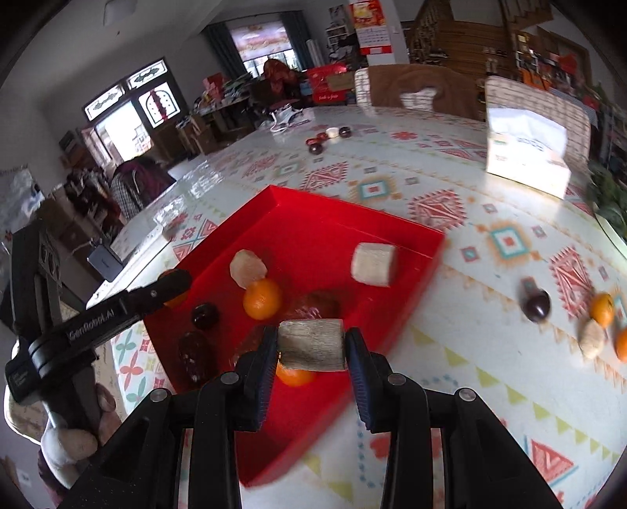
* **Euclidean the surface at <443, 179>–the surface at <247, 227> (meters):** 0.275
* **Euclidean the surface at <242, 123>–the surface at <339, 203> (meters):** 4.031
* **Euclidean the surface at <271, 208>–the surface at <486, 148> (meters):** 0.396
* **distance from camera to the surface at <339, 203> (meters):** 0.240
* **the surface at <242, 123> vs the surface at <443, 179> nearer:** surface at <443, 179>
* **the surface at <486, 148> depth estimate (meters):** 0.307
